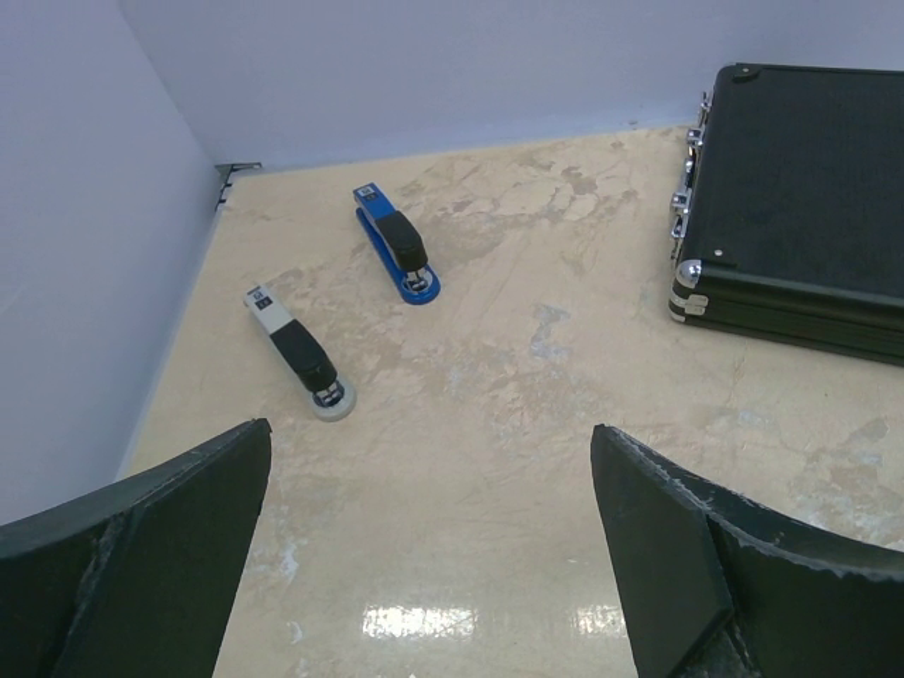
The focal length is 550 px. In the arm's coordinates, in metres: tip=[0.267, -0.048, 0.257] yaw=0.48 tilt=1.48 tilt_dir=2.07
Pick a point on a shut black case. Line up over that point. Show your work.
Shut black case: pixel (805, 185)
Spot straight below the gripper: (507, 613)
Offset right in the image ~ 0.259 m
Offset up in the image ~ 0.289 m
Image right, in the arm's axes = (cos(yaw), sin(yaw)) = (cos(0.48), sin(0.48)) = (0.887, 0.462)
Image up, in the arm's axes = (-sin(yaw), cos(yaw)) = (-0.462, 0.887)
Move = offset right * image right + offset up * image up = 0.259 * (0.887, 0.462) + 0.289 * (-0.462, 0.887) = (0.096, 0.376) m
Target = tip + move = (0.267, -0.048) + (0.096, 0.376) = (0.363, 0.328) m
Distance to move = sqrt(0.096**2 + 0.376**2) = 0.388 m
Lined up before the move (within 0.02 m)? 0.388 >= 0.02, so no
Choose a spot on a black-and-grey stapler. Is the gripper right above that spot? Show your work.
Black-and-grey stapler: pixel (300, 358)
Spot straight below the gripper: (507, 613)
Offset right in the image ~ -0.141 m
Offset up in the image ~ 0.167 m
Image right, in the arm's axes = (cos(yaw), sin(yaw)) = (cos(0.48), sin(0.48)) = (0.887, 0.462)
Image up, in the arm's axes = (-sin(yaw), cos(yaw)) = (-0.462, 0.887)
Move = offset right * image right + offset up * image up = -0.141 * (0.887, 0.462) + 0.167 * (-0.462, 0.887) = (-0.202, 0.083) m
Target = tip + move = (0.267, -0.048) + (-0.202, 0.083) = (0.065, 0.035) m
Distance to move = sqrt((-0.202)**2 + 0.083**2) = 0.218 m
Lined up (within 0.02 m)? 0.218 >= 0.02, so no
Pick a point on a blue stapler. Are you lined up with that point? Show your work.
Blue stapler: pixel (397, 247)
Spot straight below the gripper: (507, 613)
Offset right in the image ~ -0.073 m
Offset up in the image ~ 0.274 m
Image right, in the arm's axes = (cos(yaw), sin(yaw)) = (cos(0.48), sin(0.48)) = (0.887, 0.462)
Image up, in the arm's axes = (-sin(yaw), cos(yaw)) = (-0.462, 0.887)
Move = offset right * image right + offset up * image up = -0.073 * (0.887, 0.462) + 0.274 * (-0.462, 0.887) = (-0.191, 0.209) m
Target = tip + move = (0.267, -0.048) + (-0.191, 0.209) = (0.076, 0.161) m
Distance to move = sqrt((-0.191)**2 + 0.209**2) = 0.283 m
Lined up (within 0.02 m)? 0.283 >= 0.02, so no
